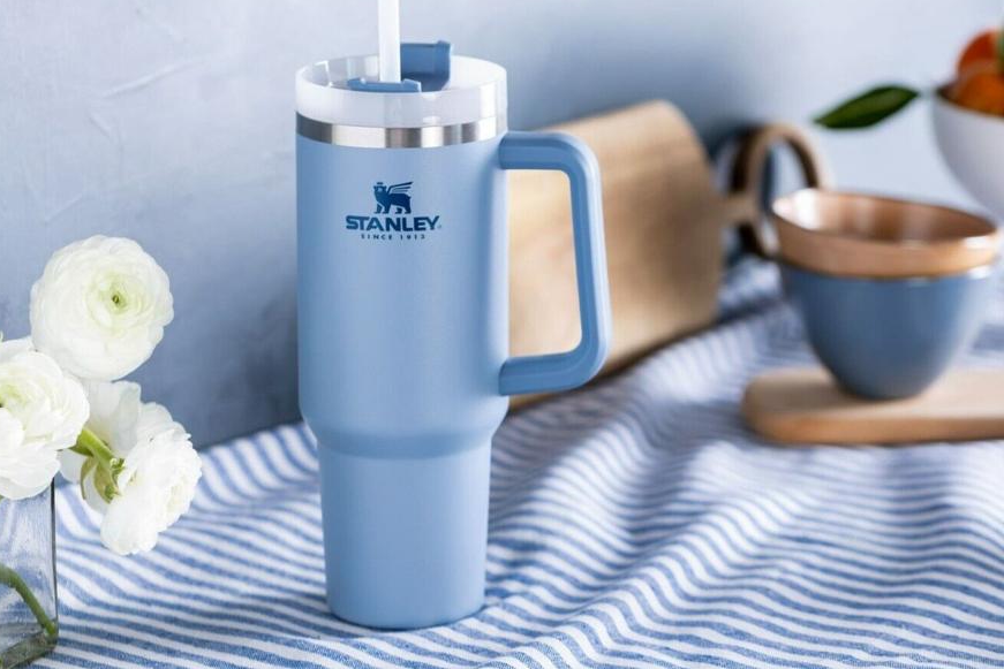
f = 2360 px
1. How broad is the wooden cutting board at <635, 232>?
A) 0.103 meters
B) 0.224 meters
B) 0.224 meters
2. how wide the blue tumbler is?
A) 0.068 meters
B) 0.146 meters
B) 0.146 meters
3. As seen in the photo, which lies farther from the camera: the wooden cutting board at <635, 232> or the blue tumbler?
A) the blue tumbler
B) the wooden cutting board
B) the wooden cutting board
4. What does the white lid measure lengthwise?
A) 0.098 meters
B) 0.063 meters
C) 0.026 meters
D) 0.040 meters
A) 0.098 meters
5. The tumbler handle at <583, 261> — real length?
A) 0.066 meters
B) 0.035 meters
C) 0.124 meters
C) 0.124 meters
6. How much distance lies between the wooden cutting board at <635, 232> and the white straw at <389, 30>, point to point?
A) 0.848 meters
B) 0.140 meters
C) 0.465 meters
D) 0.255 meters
C) 0.465 meters
